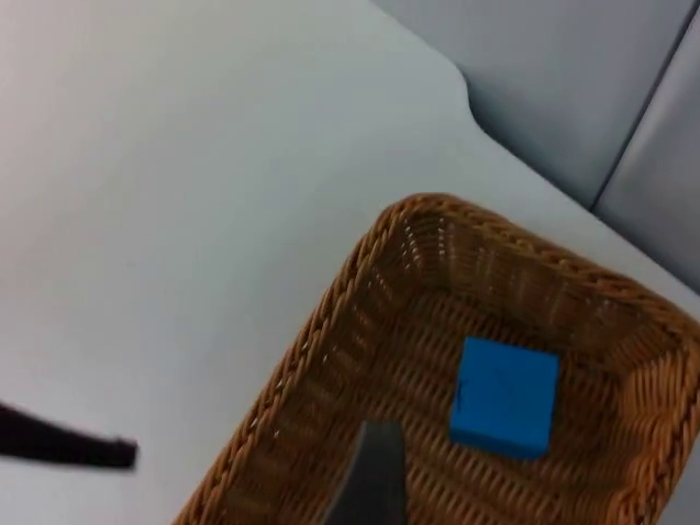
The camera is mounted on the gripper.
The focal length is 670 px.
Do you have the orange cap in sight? no
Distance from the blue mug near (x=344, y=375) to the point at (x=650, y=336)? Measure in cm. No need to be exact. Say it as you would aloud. not found
